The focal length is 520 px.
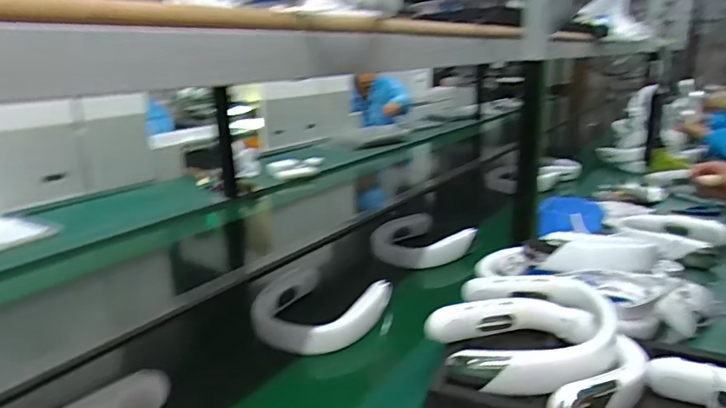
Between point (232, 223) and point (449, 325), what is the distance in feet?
3.51

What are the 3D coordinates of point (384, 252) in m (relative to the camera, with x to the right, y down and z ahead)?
(0.046, 0.104, 1.118)

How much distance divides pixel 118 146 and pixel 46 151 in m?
0.21

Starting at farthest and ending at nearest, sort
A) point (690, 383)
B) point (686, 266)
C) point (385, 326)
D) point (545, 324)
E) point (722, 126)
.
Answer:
point (722, 126) → point (686, 266) → point (385, 326) → point (545, 324) → point (690, 383)

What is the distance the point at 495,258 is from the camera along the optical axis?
95.8 cm

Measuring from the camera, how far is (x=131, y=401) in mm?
583

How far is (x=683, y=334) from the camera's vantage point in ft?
2.53

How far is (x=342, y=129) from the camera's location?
93.65 inches

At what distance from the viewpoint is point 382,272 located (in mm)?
1164

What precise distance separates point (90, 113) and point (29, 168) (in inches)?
9.34

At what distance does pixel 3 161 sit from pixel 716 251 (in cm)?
171.9

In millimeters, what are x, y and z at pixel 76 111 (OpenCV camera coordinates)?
(-856, -277, 1548)

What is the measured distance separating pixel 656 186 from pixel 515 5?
0.89 metres

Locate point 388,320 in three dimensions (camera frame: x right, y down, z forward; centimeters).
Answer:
(4.5, 20.7, 91.6)

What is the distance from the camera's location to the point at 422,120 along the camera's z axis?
2.92 m

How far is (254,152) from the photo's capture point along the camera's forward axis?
216.9cm

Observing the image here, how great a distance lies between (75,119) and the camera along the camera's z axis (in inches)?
61.05

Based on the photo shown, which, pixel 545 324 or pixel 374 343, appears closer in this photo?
pixel 545 324

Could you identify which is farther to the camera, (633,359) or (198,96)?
(198,96)

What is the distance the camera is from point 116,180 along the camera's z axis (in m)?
1.66

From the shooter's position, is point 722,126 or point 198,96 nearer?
point 722,126

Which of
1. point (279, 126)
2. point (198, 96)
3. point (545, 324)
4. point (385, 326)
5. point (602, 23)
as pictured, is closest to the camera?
point (545, 324)

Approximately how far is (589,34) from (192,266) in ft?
5.58
